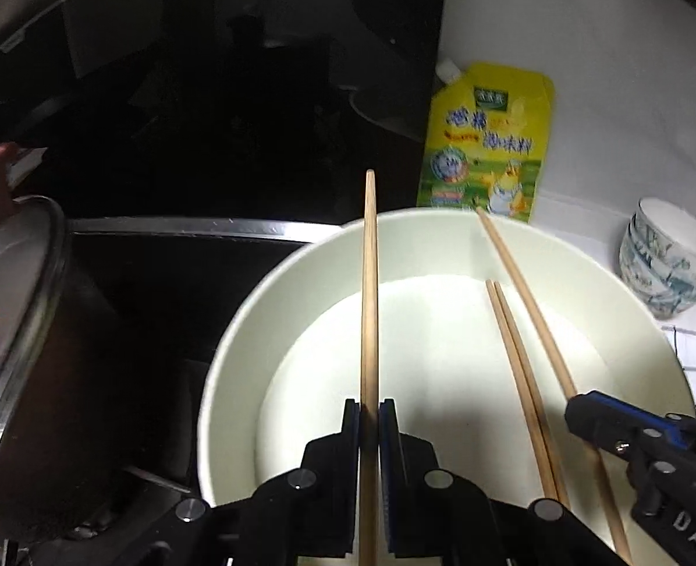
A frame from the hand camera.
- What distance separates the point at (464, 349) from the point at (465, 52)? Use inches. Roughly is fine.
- 10 in
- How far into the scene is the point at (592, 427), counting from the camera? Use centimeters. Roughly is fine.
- 11 cm
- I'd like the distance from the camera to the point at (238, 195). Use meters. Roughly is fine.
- 0.33 m
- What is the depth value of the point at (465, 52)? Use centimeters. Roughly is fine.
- 26 cm
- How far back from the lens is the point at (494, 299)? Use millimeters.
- 256 mm
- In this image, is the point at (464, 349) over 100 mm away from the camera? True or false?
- true
